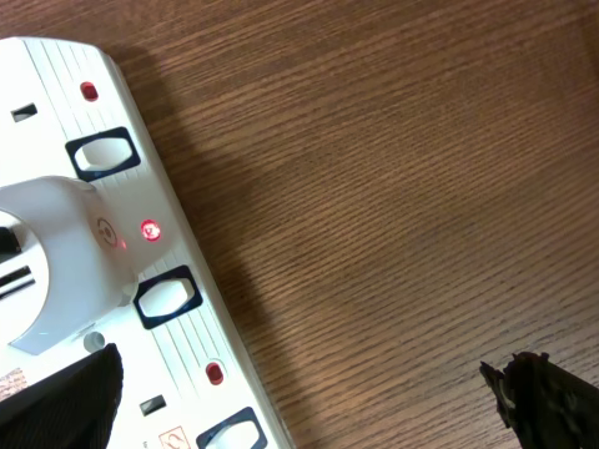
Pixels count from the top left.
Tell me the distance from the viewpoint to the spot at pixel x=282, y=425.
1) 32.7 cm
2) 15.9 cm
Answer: 2) 15.9 cm
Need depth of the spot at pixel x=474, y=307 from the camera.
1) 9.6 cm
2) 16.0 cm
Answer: 2) 16.0 cm
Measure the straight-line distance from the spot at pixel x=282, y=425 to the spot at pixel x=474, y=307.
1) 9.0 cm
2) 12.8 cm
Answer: 1) 9.0 cm
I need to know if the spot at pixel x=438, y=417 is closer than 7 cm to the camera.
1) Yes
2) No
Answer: 2) No
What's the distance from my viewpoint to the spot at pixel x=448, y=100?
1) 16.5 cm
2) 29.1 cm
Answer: 1) 16.5 cm
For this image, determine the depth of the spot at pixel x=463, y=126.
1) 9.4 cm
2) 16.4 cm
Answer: 2) 16.4 cm
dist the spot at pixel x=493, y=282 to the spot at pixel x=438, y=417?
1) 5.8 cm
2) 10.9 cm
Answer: 1) 5.8 cm
